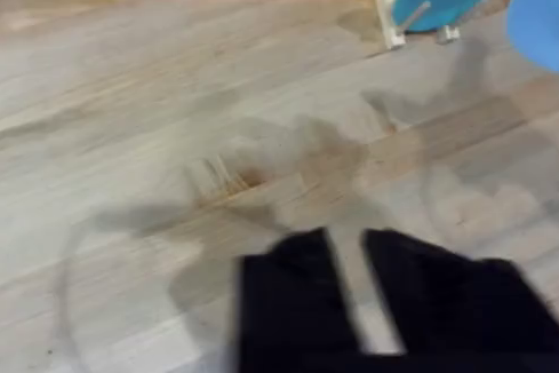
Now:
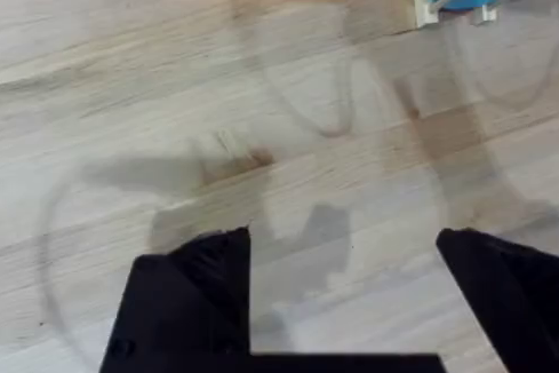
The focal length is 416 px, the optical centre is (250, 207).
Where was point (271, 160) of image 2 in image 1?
[260, 181]
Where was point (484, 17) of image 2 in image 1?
[447, 36]
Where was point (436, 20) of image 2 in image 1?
[402, 41]
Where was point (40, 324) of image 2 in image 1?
[49, 352]
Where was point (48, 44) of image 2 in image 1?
[48, 89]
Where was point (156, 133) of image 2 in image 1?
[151, 163]
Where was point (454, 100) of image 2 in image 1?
[428, 113]
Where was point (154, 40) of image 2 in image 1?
[145, 79]
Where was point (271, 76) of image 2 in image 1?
[255, 103]
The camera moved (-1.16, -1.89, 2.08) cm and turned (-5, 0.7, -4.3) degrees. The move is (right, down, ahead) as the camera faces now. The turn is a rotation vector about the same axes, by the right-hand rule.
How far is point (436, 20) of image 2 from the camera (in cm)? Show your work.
Match in image 1: (402, 41)
Lens distortion: small
Corrected for the turn = (402, 41) rotated by (5, -0.7, 4.3) degrees = (416, 11)
Shift in x = 416 − 436 = -20 px
Pixels from centre = 416 − 250 = 166 px
Depth = (focal length × move right − pixels from centre × move ahead) ÷ shift = (416 × (-1.16) − 166 × 2.08) ÷ (-20) = (-482.56 − 345.28) ÷ (-20) = -827.84 ÷ (-20) = 41.4 cm
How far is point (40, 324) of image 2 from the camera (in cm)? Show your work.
Match in image 1: (49, 352)
Lens distortion: small
Corrected for the turn = (49, 352) rotated by (5, -0.7, 4.3) degrees = (39, 298)
Shift in y = 298 − 324 = -26 px
Pixels from centre = 298 − 207 = 91 px
Depth = (focal length × move down − pixels from centre × move ahead) ÷ shift = (416 × (-1.89) − 91 × 2.08) ÷ (-26) = (-786.24 − 189.28) ÷ (-26) = -975.52 ÷ (-26) = 37.5 cm
